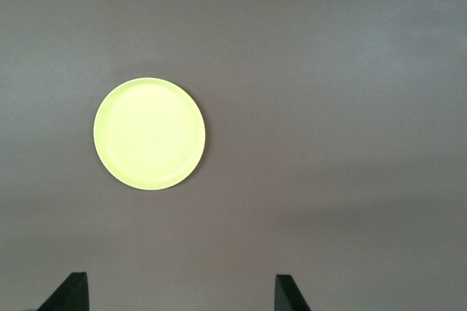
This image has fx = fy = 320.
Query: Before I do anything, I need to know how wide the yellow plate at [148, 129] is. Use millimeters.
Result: 184 millimeters.
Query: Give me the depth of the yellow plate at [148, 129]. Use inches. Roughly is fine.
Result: 21 inches.
